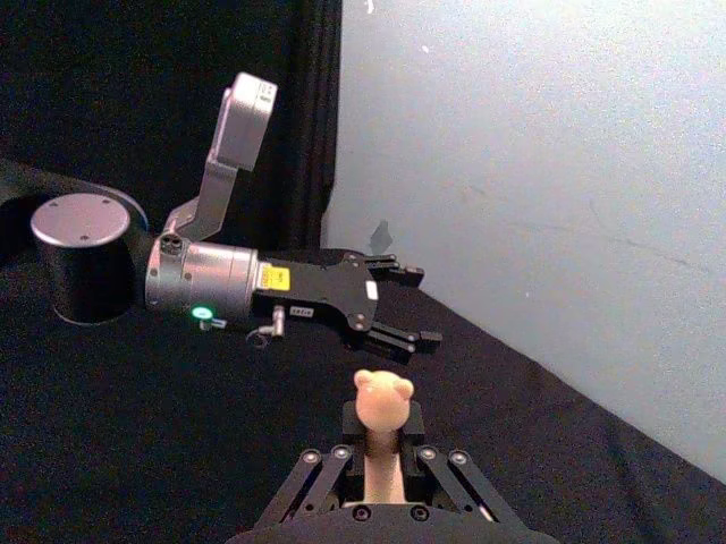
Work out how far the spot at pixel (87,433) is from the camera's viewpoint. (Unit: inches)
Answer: Approx. 14.2 inches.
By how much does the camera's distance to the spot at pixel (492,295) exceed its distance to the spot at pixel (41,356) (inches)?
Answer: Approx. 6.8 inches.
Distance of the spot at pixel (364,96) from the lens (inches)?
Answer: Approx. 33.3 inches.
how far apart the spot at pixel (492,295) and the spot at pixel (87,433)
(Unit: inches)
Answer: Approx. 19.4 inches.
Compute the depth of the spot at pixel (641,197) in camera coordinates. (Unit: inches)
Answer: Approx. 17.5 inches.
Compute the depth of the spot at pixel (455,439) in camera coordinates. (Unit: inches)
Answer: Approx. 16.3 inches.
